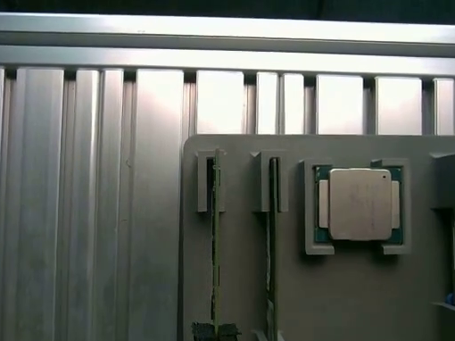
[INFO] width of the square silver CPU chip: 3.8 centimetres.
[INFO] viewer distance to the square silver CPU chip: 20.8 centimetres.
